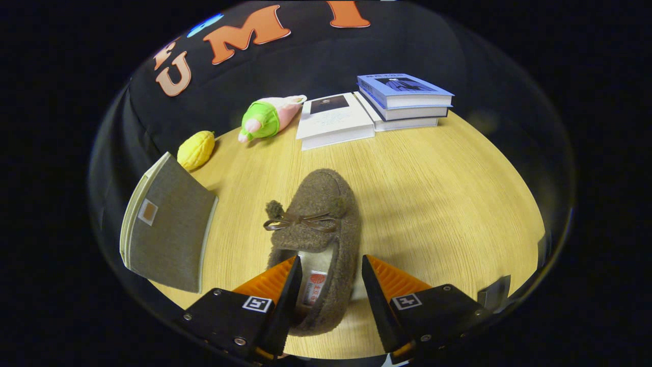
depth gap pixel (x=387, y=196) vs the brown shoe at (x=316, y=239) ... 4 inches
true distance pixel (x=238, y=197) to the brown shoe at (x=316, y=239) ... 10 inches
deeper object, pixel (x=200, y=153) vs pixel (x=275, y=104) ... Pixel (x=200, y=153)
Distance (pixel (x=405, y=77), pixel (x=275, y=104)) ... 15 inches
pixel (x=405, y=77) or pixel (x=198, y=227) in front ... Pixel (x=198, y=227)
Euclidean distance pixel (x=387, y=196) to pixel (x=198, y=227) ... 14 inches
